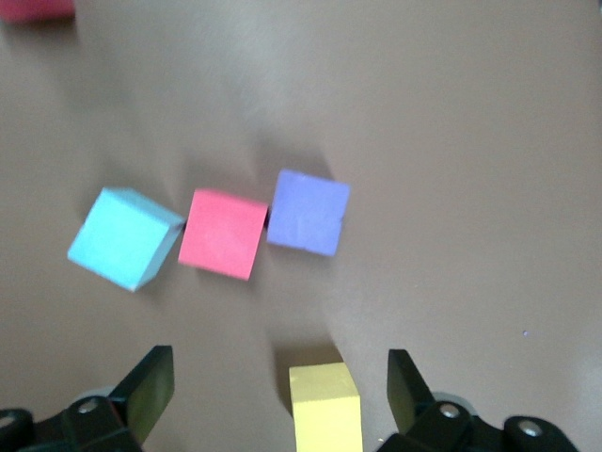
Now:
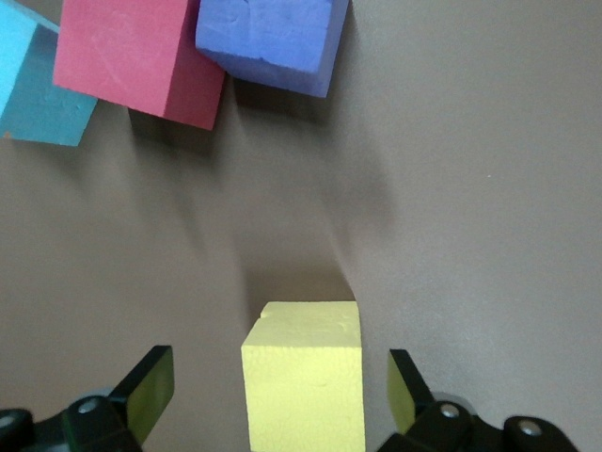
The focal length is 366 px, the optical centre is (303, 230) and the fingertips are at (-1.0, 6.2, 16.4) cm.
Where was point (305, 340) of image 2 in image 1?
[327, 394]
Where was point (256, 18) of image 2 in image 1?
[301, 227]
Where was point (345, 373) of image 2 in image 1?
[352, 412]
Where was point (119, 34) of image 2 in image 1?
[222, 234]
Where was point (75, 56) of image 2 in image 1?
[193, 245]
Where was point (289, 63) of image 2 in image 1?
[318, 250]
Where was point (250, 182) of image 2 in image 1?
[276, 295]
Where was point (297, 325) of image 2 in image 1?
[317, 384]
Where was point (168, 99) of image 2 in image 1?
[251, 270]
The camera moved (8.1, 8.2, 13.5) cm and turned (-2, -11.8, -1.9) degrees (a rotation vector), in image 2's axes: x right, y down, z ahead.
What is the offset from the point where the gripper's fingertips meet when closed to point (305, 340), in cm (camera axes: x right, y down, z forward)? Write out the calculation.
Match in image 1: (327, 394)
Lens distortion: small
With the camera's turn undone = (327, 394) rotated by (2, 11.8, 1.9) degrees = (398, 386)
Parallax in x = 398 − 305 = 93 px
Pixels from centre = 398 − 303 = 95 px
Depth = (focal length × move right − pixels from centre × move ahead) ÷ parallax = (366 × 8.1 − 95 × 13.5) ÷ 93 = (2964.6 − 1282.5) ÷ 93 = 1682.1 ÷ 93 = 18.1 cm
Right of the camera = (x − centre x) × depth ÷ focal length = (305 − 303) × 18.1 ÷ 366 = 0.1 cm
Down from the camera = (y − centre y) × depth ÷ focal length = (340 − 230) × 18.1 ÷ 366 = 5.4 cm
Offset = (right, down, depth) − fingertips = (0.1, 5.4, 18.1) − (-1.0, 6.2, 16.4) = (1.1, -0.8, 1.7) cm
If I closed now, would that point be between the fingertips? no
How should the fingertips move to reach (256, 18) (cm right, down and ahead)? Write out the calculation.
Match in image 1: (301, 227)
Lens distortion: small
With the camera's turn undone = (301, 227) rotated by (2, 11.8, 1.9) degrees = (378, 215)
Parallax in y = 215 − 18 = 197 px
Pixels from centre = 215 − 230 = -15 px
Depth = (focal length × move down − pixels from centre × move ahead) ÷ parallax = (366 × 8.2 − (-15) × 13.5) ÷ 197 = (3001.2 − (-202.5)) ÷ 197 = 3203.7 ÷ 197 = 16.3 cm
Right of the camera = (x − centre x) × depth ÷ focal length = (256 − 303) × 16.3 ÷ 366 = -2.1 cm
Down from the camera = (y − centre y) × depth ÷ focal length = (18 − 230) × 16.3 ÷ 366 = -9.4 cm
Offset = (right, down, depth) − fingertips = (-2.1, -9.4, 16.3) − (-1.0, 6.2, 16.4) = (-1.1, -15.6, -0.1) cm
If I closed now, would that point be between the fingertips? no
